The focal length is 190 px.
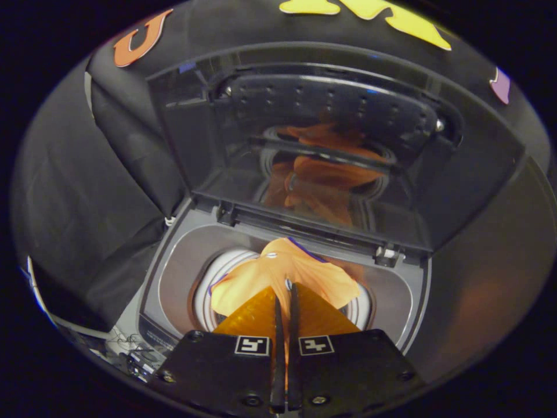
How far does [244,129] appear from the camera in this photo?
156 mm

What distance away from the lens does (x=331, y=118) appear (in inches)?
4.73

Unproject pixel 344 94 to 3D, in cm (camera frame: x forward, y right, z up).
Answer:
(9.9, 4.4, 9.1)

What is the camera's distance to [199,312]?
214 millimetres

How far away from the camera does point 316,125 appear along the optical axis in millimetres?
129

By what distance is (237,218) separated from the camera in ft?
0.816

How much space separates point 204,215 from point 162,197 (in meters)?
0.788

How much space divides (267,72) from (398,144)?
0.385 ft

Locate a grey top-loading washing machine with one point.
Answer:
(179, 255)

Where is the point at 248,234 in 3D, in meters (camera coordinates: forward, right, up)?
(0.239, -0.040, -0.037)

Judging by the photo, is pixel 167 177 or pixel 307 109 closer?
pixel 307 109

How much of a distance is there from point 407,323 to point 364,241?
145 millimetres

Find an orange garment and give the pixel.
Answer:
(284, 273)

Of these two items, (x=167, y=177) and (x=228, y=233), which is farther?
(x=167, y=177)

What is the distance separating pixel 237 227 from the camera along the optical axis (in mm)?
245

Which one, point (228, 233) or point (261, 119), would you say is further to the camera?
point (228, 233)

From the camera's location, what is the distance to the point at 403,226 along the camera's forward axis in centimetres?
17.6

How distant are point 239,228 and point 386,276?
8.13 inches

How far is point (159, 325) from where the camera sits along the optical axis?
0.157 meters
